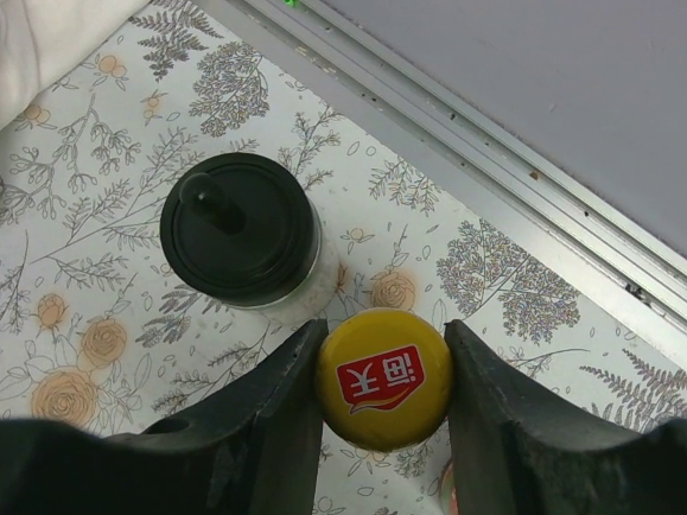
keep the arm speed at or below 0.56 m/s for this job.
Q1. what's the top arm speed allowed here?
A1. 0.56 m/s

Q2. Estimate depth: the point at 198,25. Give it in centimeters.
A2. 36.1

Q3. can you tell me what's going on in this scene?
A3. a dark gripper is reaching over a pale surface printed with flowers and leaves, with something yellow and red between its fingers. a jar stands nearby, and there's a grey panel with a metal track along the upper right. some white fabric shows in the top left corner.

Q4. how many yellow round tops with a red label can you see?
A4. there's just one.

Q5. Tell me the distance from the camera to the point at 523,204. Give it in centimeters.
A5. 33.9

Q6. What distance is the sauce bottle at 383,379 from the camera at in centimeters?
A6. 11.4

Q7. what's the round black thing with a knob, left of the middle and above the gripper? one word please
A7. lid

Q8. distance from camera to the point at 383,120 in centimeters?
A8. 35.1

